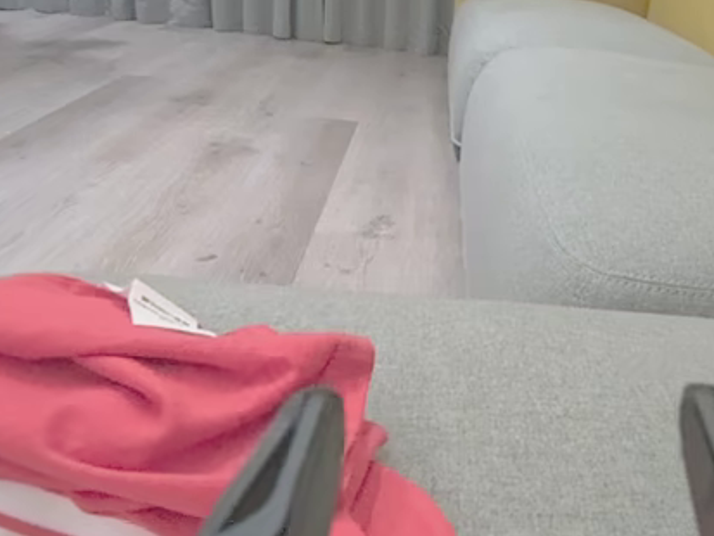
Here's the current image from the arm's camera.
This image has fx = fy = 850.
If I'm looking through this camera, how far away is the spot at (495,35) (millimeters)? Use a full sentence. The camera is separated from the spot at (495,35) by 1795 mm.
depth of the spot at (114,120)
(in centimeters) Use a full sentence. The camera sees the spot at (114,120) at a depth of 221.3 cm.
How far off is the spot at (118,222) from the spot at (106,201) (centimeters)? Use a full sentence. Between the spot at (106,201) and the spot at (118,222), the distance is 11.6 cm.
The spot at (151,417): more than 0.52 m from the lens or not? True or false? False.
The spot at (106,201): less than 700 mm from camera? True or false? False.
